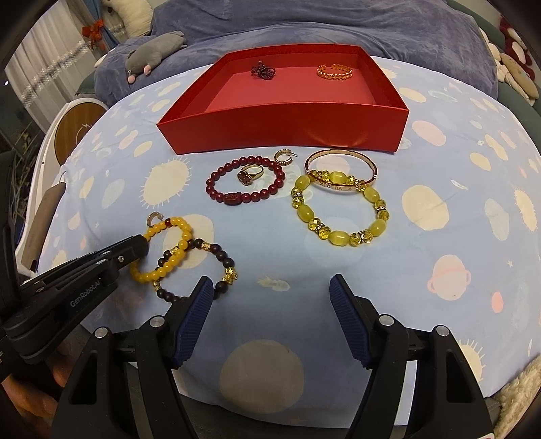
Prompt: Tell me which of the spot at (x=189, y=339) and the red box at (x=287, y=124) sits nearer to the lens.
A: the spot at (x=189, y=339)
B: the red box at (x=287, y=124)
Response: A

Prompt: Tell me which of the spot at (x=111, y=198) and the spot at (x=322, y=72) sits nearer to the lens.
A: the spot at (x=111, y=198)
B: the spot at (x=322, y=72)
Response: A

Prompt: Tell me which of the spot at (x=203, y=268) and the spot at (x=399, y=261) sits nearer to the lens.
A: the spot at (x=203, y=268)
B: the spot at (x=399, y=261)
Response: B

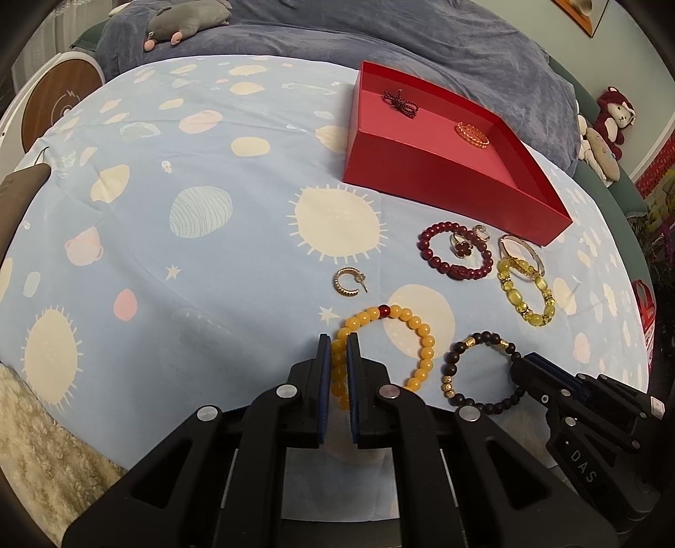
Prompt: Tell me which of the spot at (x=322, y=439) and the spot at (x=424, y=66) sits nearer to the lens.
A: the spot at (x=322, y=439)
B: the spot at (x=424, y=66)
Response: A

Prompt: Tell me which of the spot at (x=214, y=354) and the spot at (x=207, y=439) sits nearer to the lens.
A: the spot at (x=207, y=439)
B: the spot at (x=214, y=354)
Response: A

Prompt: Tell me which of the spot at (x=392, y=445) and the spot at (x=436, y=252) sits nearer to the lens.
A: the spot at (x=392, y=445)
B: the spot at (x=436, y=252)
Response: A

